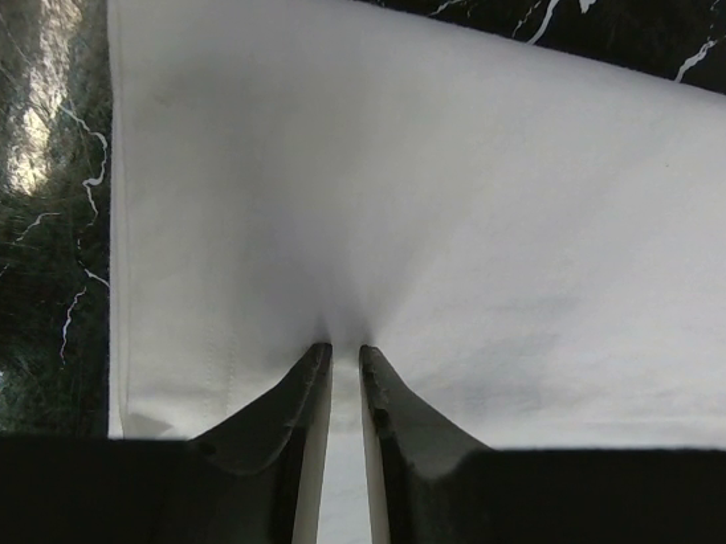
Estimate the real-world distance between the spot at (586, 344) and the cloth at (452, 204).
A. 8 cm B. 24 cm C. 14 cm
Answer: A.
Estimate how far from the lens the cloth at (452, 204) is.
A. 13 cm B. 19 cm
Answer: A.
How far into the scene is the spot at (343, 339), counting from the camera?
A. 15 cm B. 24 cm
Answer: A.
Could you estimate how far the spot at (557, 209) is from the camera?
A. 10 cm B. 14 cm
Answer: B.
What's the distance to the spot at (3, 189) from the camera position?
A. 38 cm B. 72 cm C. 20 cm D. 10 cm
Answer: D.
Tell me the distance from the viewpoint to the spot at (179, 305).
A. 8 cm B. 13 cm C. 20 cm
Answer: B.
